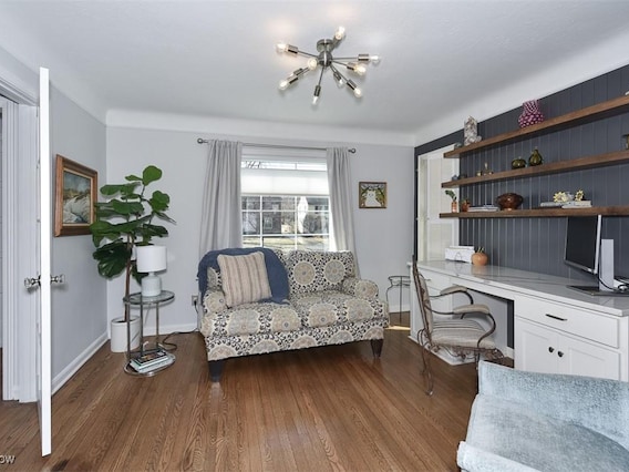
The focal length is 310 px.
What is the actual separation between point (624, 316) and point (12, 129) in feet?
12.5

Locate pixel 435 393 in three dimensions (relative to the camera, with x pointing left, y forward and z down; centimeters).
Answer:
(-89, 233, 116)

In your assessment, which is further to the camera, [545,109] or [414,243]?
[414,243]

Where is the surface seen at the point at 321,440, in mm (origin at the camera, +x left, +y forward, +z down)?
(-39, 1810, 1177)

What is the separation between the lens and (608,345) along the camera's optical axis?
65.9 inches

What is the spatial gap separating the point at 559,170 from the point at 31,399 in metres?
4.16

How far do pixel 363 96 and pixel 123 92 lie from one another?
2303 mm

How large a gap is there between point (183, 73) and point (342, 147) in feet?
6.90

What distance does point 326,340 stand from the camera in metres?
2.75

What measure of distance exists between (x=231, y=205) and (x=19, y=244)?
1914mm

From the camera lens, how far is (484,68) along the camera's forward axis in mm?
2562

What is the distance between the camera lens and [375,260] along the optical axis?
4.32 m

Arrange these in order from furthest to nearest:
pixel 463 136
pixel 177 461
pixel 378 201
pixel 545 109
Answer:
pixel 378 201
pixel 463 136
pixel 545 109
pixel 177 461

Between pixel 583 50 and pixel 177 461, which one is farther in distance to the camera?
pixel 583 50

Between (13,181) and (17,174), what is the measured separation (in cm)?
5

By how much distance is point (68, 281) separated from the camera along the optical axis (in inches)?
101

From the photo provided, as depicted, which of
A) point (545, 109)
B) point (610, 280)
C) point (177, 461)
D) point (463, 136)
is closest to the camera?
point (177, 461)

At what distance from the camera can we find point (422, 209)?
417 centimetres

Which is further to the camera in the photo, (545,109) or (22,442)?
(545,109)

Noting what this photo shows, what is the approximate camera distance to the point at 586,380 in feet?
4.16

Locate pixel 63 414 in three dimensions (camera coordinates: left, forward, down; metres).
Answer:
(1.63, 2.01, 1.16)

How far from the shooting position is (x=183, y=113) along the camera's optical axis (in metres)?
3.49

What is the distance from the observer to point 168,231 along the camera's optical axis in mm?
3579
